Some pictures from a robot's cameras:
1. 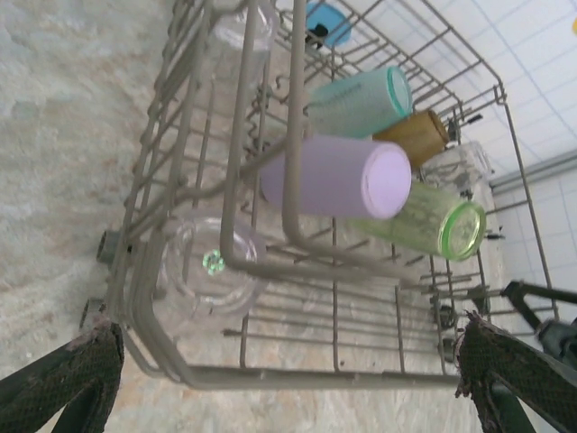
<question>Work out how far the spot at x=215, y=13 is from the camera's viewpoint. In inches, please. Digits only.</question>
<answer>8.2</answer>
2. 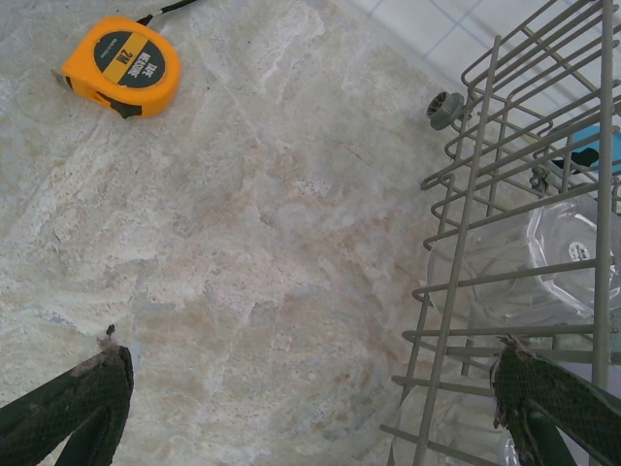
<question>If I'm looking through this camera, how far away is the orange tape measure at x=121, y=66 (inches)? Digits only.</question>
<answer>9.2</answer>
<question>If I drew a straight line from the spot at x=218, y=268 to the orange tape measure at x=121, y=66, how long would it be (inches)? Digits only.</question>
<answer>5.5</answer>
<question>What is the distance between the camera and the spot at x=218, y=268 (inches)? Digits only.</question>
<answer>9.7</answer>
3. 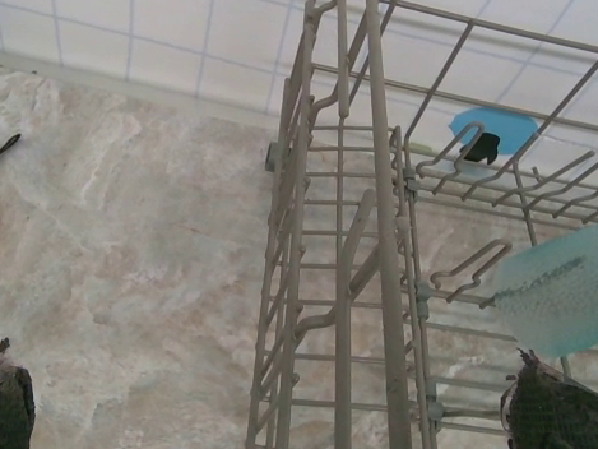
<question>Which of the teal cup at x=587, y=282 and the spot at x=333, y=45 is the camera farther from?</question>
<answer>spot at x=333, y=45</answer>
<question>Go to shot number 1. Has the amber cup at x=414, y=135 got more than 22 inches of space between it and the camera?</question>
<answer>No.</answer>
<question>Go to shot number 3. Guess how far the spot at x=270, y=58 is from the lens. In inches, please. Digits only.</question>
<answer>19.0</answer>
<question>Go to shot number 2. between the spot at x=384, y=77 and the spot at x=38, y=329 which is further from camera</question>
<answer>spot at x=384, y=77</answer>
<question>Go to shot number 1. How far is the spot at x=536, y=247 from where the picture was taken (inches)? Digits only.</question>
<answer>31.6</answer>
